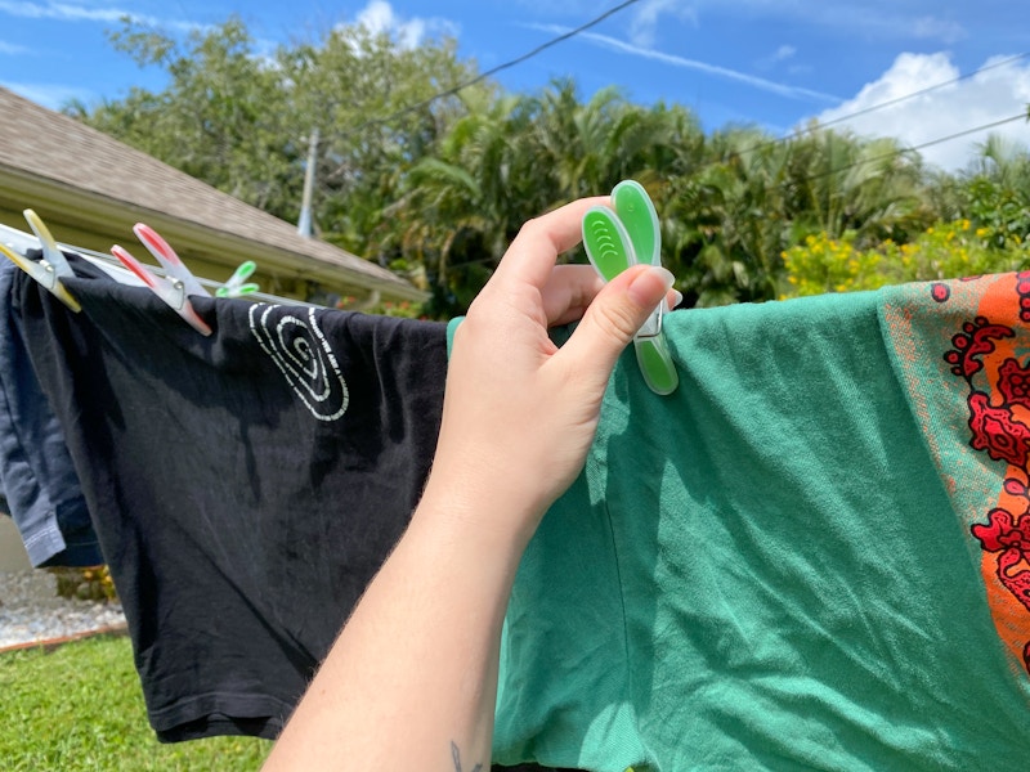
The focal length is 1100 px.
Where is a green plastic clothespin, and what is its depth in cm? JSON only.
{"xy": [619, 255], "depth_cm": 43.6}
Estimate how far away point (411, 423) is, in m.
0.510
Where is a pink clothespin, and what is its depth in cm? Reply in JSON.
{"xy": [170, 284], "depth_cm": 58.0}
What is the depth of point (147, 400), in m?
0.655
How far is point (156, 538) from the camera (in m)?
0.670
